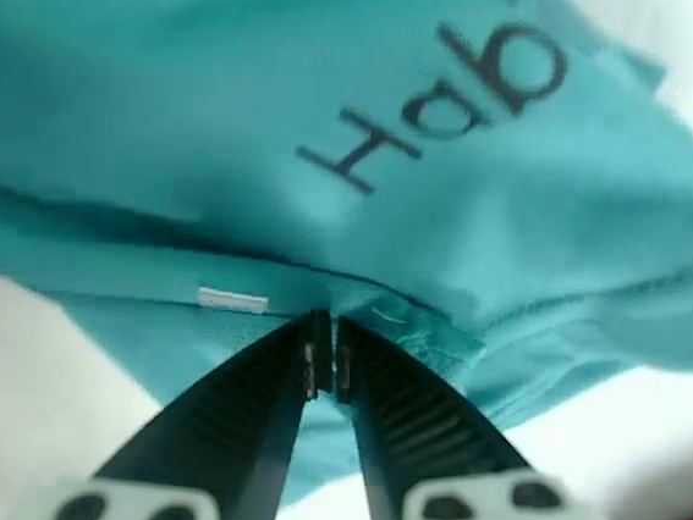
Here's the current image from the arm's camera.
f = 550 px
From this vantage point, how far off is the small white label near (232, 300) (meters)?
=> about 0.146m
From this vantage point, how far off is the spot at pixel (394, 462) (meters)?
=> about 0.087m
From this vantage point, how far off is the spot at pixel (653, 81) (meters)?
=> about 0.115m
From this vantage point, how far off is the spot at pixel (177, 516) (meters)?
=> about 0.072m
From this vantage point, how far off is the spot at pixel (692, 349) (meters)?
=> about 0.142m
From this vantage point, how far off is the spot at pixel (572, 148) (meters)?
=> about 0.119m
